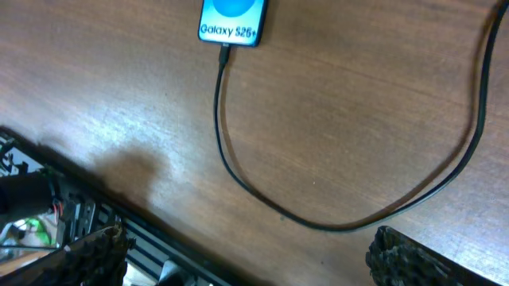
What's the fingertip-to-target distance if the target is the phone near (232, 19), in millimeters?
244
